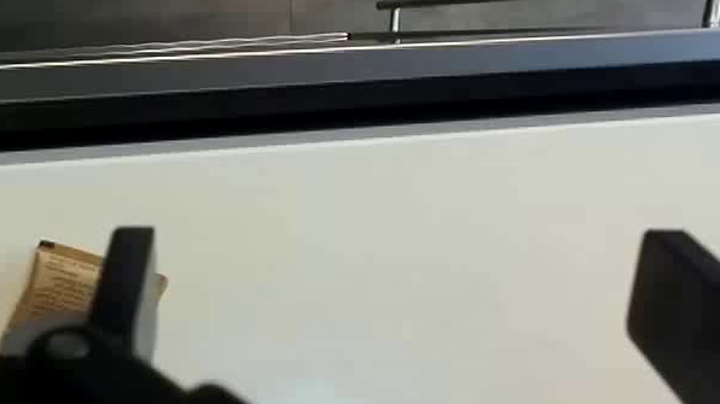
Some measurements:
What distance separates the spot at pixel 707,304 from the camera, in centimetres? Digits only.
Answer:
14.5
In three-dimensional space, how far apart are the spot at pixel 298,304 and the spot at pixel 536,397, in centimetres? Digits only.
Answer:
14.4
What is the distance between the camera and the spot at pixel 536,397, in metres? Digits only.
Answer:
0.495
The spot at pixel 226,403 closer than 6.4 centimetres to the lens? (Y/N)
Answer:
N
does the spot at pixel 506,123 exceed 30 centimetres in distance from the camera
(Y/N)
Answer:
Y
